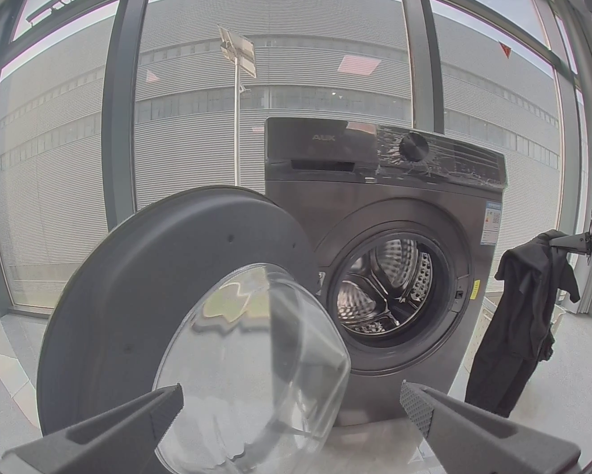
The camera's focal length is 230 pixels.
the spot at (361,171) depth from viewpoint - 0.438 m
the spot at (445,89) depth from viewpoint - 1.008 m
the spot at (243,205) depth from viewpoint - 0.231 m
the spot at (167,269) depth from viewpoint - 0.158 m
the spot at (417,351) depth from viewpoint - 0.539 m
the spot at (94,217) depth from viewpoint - 0.972 m
